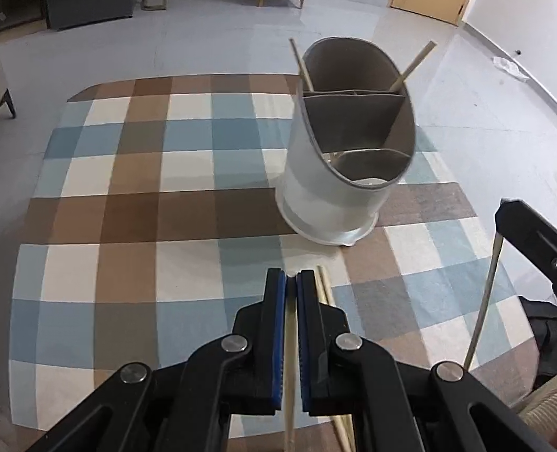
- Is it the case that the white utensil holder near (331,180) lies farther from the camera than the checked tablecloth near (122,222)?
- no
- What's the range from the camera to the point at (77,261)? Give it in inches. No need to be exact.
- The depth is 11in.
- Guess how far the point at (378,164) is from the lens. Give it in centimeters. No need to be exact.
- Roughly 27cm from the viewpoint.
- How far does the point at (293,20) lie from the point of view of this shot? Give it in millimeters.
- Approximately 1517mm.
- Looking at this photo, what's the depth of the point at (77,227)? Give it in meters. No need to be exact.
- Its depth is about 0.30m.
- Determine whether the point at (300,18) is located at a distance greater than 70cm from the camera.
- yes
